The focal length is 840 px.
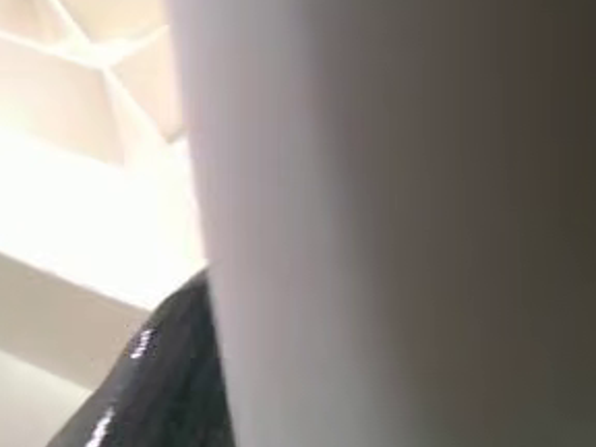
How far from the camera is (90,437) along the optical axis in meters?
0.065

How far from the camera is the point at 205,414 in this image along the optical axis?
0.213 ft

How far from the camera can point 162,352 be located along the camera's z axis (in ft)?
0.225

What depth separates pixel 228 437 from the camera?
65 mm

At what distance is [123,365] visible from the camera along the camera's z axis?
0.070 metres

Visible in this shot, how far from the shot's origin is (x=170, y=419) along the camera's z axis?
0.211 feet
